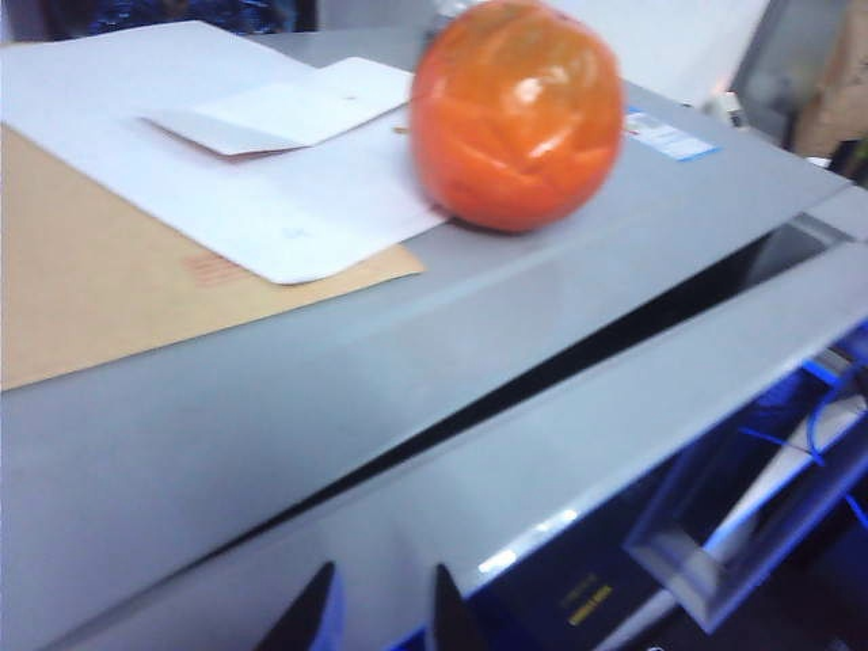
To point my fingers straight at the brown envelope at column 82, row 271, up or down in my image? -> up
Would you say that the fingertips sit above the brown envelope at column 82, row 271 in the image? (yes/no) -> No.
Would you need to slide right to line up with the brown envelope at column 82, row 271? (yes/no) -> No.
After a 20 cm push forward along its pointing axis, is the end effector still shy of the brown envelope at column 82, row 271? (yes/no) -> No.
